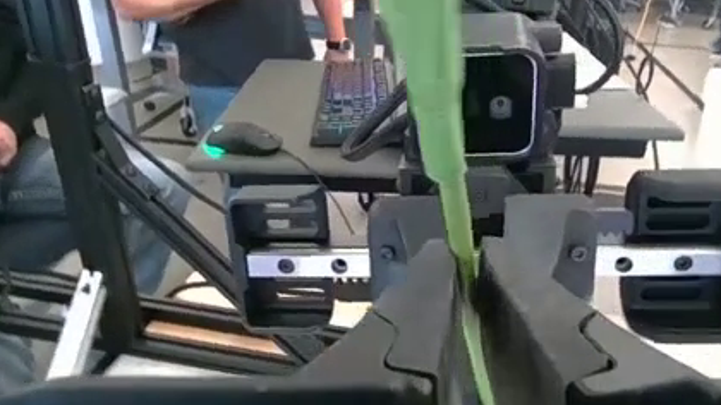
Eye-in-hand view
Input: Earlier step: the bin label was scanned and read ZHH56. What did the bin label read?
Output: ZHH56
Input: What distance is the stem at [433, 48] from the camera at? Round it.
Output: 3 in
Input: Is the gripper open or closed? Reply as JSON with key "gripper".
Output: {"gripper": "closed"}
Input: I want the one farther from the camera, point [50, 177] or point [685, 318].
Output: point [50, 177]
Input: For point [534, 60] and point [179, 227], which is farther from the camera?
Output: point [179, 227]
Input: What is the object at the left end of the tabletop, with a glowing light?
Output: a black computer mouse
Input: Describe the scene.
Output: A black gripper pinches a long, thin green object between its jaws. Behind it, a dark desk holds a mouse and a backlit keyboard, with black equipment and cables nearby. Parts of two people are visible on the left and at the back.
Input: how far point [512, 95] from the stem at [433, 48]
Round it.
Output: 5 in
